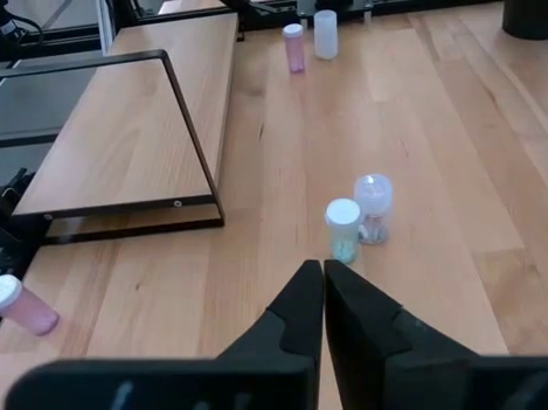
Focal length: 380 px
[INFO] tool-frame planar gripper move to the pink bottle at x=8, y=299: Left: 0.227 m, down: 0.108 m.
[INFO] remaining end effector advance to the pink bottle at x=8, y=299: 0.145 m.
